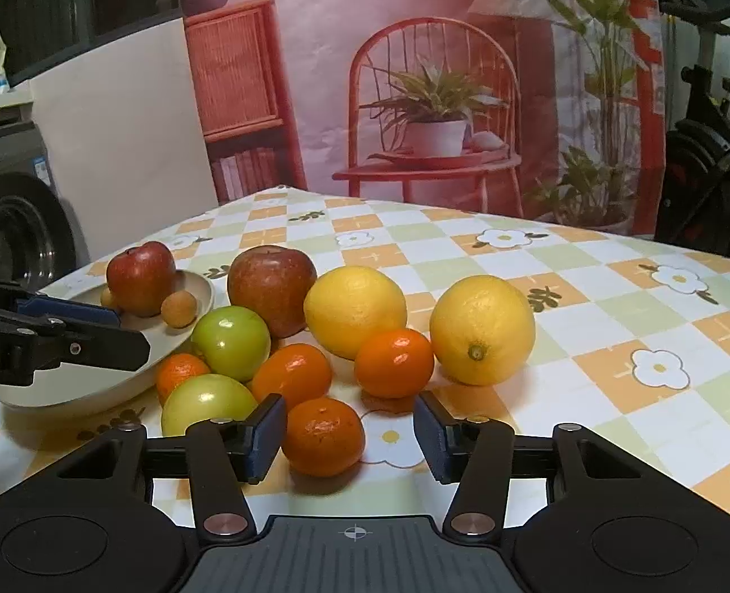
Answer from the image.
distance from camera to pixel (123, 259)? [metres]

0.302 m

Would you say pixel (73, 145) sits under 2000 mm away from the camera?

Yes

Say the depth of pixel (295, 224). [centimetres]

51.6 cm

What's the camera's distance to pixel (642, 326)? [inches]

9.6 in

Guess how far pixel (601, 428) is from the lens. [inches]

6.9 in

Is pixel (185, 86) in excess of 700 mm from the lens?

Yes

